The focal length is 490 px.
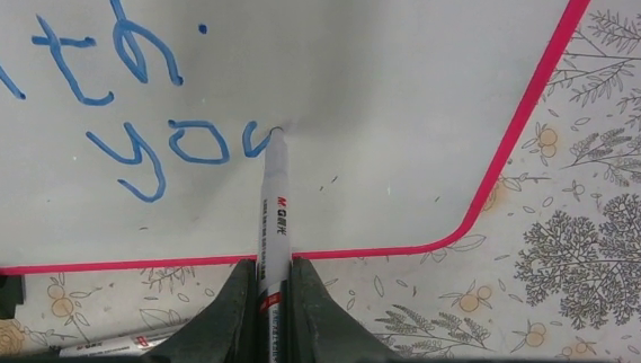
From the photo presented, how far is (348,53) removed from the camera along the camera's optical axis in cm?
16.3

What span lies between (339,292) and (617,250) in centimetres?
16.9

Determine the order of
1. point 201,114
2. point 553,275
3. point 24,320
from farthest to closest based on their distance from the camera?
point 553,275
point 24,320
point 201,114

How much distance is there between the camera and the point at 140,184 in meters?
0.20

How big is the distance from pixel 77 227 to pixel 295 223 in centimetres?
10.3

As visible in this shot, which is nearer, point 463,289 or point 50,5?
point 50,5

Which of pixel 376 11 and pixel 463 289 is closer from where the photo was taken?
pixel 376 11

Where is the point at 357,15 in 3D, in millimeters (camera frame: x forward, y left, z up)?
(153, -11, 50)

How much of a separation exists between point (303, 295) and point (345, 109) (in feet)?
0.29

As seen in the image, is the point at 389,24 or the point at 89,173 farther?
the point at 89,173

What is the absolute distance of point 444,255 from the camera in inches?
11.49

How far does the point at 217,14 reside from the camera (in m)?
0.15

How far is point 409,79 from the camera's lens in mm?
174

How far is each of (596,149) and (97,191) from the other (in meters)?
0.28

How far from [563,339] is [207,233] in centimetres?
22.6

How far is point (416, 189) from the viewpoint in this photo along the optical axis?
222 millimetres

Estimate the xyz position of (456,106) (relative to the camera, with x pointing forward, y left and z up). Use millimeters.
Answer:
(186, -49, 27)

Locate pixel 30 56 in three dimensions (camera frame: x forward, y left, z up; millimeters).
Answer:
(150, 93, 40)

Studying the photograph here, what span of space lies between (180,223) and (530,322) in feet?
0.71

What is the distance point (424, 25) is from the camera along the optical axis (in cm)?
15.8

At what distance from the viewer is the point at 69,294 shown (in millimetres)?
267

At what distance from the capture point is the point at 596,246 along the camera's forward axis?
0.30 meters

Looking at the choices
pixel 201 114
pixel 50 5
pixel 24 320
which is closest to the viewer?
pixel 50 5
